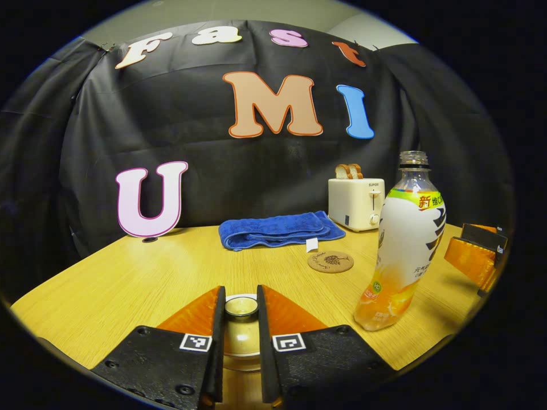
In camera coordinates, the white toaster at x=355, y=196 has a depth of 465 mm.
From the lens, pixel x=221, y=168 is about 625 mm away.
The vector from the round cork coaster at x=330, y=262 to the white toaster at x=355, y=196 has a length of 239 mm.
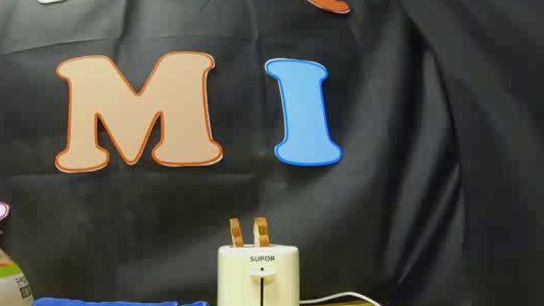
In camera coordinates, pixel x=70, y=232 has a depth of 523 mm.
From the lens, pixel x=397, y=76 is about 799 mm away.
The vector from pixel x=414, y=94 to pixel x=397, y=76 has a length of 67 mm.
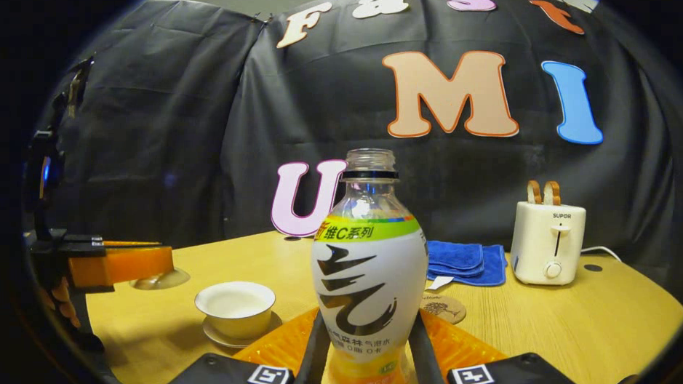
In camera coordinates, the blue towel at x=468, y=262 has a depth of 414 mm.
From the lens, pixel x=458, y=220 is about 546 mm away.
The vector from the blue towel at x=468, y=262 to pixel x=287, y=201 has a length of 563 mm.
